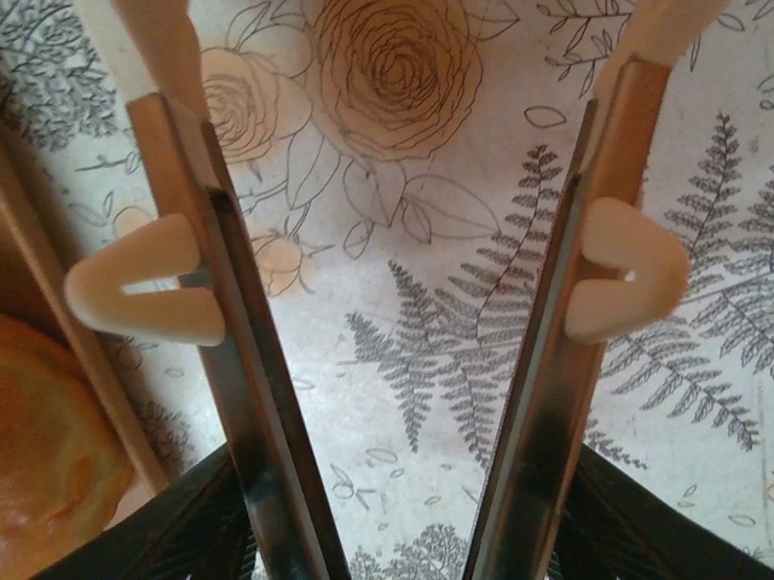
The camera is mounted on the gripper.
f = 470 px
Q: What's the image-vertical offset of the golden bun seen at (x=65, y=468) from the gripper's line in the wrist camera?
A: 2.6 centimeters down
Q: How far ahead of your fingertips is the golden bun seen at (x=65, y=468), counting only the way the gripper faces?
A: 1.9 centimeters
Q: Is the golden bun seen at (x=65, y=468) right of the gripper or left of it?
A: left
